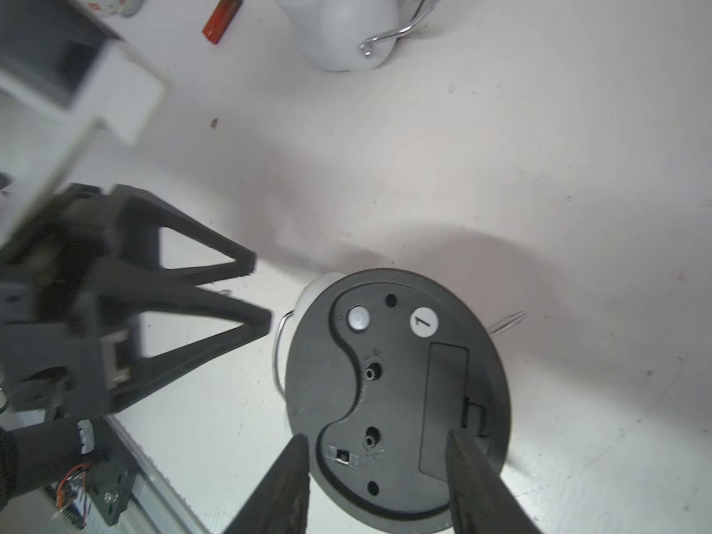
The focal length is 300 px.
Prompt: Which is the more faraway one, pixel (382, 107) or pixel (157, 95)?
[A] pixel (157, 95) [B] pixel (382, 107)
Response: B

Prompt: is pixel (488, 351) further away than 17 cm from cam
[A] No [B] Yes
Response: A

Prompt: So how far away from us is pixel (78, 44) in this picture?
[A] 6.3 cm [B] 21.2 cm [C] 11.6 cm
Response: C

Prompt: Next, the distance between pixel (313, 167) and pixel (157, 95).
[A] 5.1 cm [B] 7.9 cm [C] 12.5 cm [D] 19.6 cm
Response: C

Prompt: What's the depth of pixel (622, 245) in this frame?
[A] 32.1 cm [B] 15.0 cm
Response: B

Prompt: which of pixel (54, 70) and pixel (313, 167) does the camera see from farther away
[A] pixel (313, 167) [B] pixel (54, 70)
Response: A

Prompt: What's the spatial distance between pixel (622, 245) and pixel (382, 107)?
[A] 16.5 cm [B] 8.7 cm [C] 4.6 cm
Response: A

